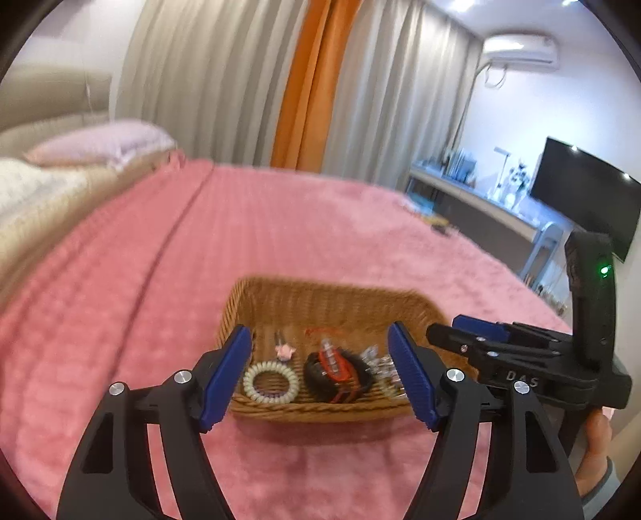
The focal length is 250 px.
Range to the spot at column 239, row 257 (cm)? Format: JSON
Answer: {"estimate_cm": 45.1}
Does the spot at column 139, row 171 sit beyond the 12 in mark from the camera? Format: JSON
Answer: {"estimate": true}
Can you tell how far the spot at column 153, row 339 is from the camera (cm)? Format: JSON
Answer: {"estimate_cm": 24.4}
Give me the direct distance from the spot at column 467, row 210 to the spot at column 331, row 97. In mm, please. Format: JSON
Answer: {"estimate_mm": 1463}
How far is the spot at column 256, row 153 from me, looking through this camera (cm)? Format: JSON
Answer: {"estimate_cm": 170.6}
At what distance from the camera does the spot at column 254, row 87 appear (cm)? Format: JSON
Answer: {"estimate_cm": 141.7}
